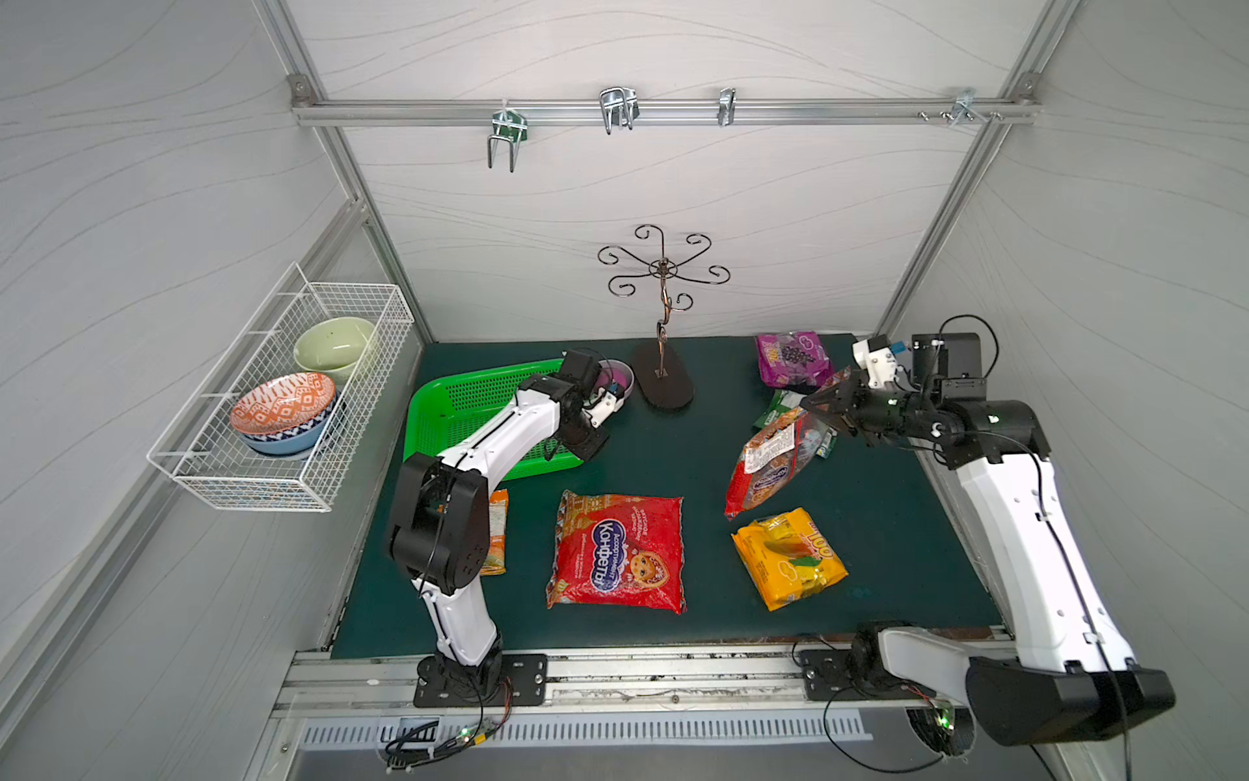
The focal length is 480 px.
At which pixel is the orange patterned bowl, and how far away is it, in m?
(275, 403), 0.643 m
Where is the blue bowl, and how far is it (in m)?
(298, 440), 0.580 m
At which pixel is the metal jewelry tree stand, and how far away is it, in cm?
(663, 373), 114.5 cm
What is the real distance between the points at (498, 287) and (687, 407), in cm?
53.1
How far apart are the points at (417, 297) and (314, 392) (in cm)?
55.5
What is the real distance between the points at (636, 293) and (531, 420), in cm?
35.7
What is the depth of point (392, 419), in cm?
110.9
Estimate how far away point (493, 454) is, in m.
0.535
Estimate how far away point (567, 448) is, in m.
0.840
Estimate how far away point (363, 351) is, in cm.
67.5
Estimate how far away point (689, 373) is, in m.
1.146
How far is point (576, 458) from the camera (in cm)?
83.6
